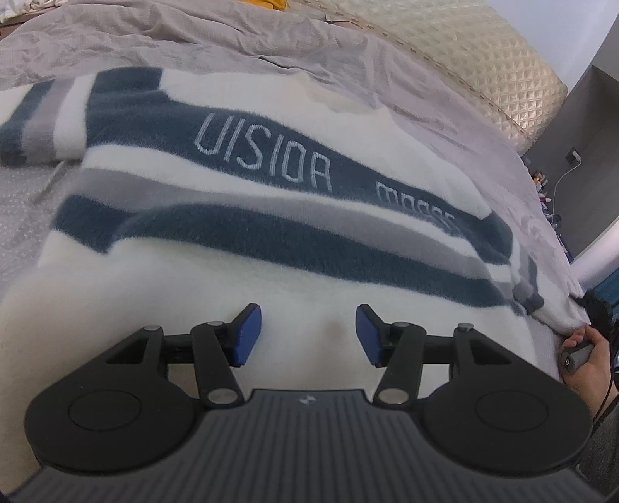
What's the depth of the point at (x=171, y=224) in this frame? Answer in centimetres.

16.5 cm

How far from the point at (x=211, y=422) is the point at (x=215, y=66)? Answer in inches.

19.5 in

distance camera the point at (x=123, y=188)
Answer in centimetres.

16.7 cm

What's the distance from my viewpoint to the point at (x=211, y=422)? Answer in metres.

0.050 m

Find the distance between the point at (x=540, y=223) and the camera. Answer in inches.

26.1 in

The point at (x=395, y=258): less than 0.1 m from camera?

No

